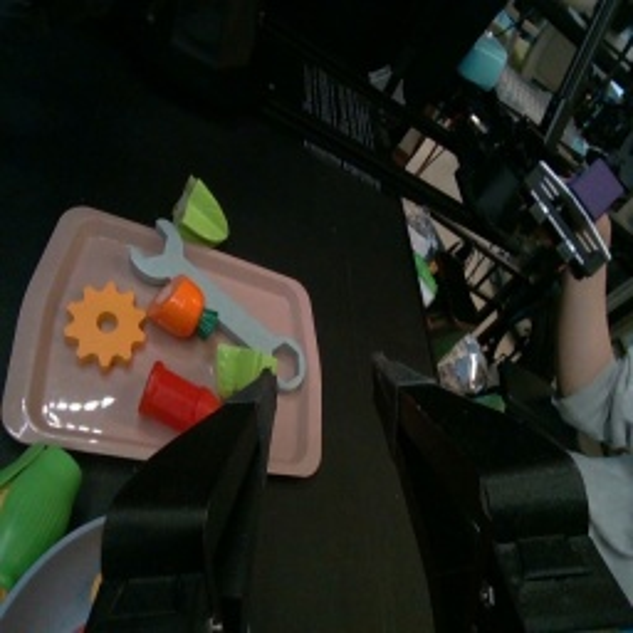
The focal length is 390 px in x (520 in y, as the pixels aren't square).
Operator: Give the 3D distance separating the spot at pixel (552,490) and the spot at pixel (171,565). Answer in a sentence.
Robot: A straight line from the spot at pixel (552,490) to the spot at pixel (171,565) would be 71 millimetres long.
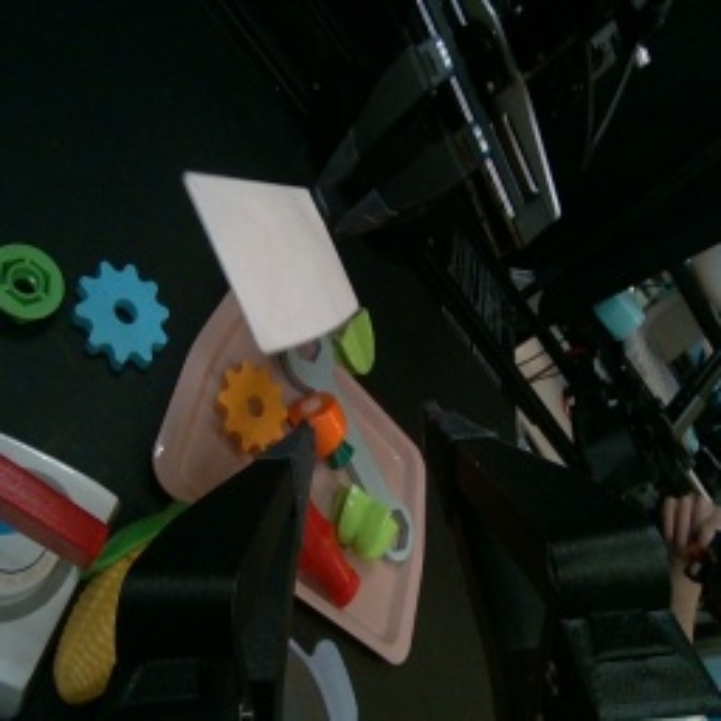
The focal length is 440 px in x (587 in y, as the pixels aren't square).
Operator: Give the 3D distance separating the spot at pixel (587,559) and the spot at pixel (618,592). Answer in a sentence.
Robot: A straight line from the spot at pixel (587,559) to the spot at pixel (618,592) would be 6 millimetres long.
